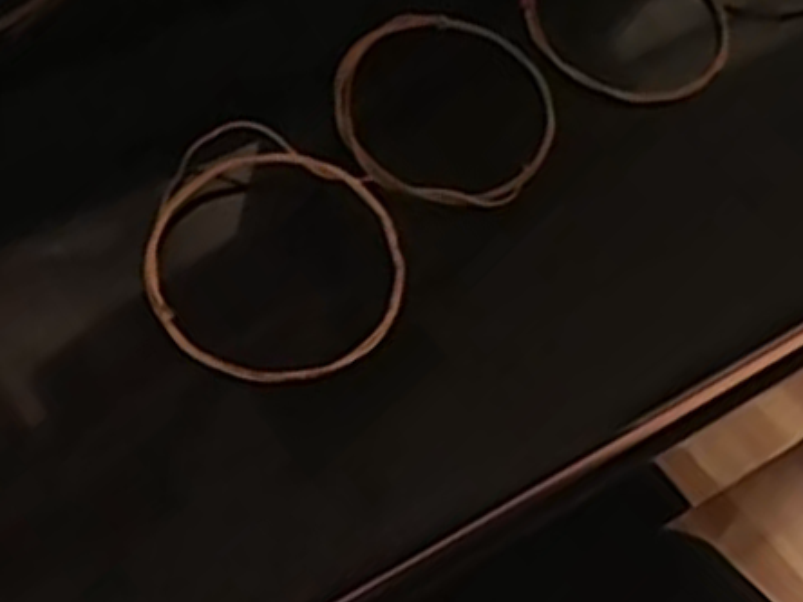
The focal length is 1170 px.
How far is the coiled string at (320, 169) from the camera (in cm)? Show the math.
Opposite edges: (142, 255), (405, 256)
Real size ≈ 7.8 cm
Apparent size = sqrt((405 - 142)^2 + (256 - 255)^2) = 263 px
Depth = focal length * real size / apparent size = 1170 * 7.8 / 263 = 34.7 cm
